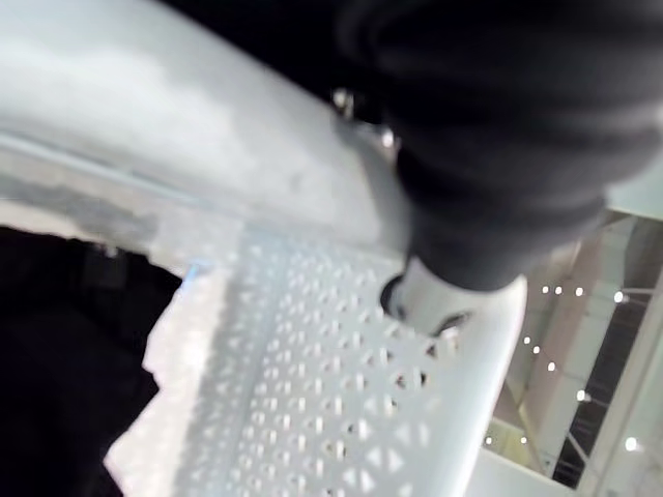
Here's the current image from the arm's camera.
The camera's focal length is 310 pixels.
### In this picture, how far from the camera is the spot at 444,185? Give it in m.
0.061 m.

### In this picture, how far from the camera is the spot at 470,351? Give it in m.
0.097 m.

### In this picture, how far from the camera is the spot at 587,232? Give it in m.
0.061 m.

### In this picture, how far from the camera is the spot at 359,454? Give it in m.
0.123 m.

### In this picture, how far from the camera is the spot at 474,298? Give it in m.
0.083 m.

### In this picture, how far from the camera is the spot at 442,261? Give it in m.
0.073 m.

